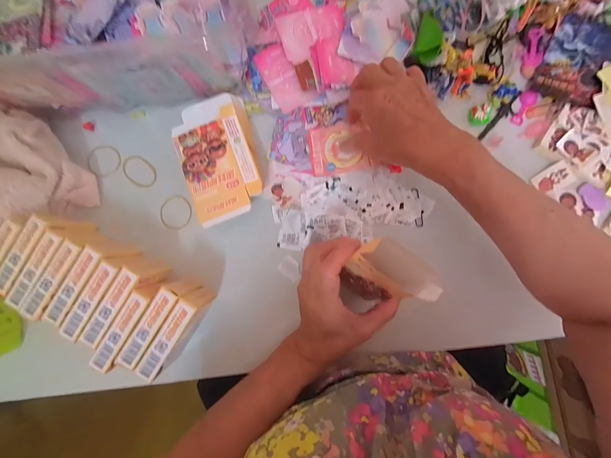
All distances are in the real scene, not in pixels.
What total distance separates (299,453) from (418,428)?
9.5cm

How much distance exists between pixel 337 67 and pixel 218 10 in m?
0.16

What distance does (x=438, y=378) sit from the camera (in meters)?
0.27

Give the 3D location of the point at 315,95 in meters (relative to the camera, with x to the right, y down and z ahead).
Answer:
(0.012, -0.171, 0.336)

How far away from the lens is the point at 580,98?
0.32 metres

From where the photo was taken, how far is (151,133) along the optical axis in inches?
13.45

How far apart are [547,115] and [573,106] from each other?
0.089 ft

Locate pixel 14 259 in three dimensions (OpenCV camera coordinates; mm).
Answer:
(-302, 32, 272)

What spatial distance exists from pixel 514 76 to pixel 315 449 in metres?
0.47

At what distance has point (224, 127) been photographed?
31.1 cm

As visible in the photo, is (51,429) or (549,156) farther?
(51,429)

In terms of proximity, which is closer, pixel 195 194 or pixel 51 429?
pixel 195 194

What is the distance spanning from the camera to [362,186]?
12.93 inches

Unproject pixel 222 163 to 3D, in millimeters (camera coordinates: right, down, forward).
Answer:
(-98, -77, 308)

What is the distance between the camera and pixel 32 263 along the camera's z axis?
273 mm

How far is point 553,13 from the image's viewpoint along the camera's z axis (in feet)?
1.03

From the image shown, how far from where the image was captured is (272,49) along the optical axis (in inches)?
13.33

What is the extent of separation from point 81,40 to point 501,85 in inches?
19.12

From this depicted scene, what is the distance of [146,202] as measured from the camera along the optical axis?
13.30 inches

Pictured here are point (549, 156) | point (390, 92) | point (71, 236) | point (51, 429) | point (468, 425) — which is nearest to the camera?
point (468, 425)

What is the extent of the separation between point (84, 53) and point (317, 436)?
1.416 feet

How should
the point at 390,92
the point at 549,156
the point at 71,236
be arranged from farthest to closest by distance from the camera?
the point at 549,156, the point at 71,236, the point at 390,92

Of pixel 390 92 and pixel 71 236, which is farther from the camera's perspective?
pixel 71 236
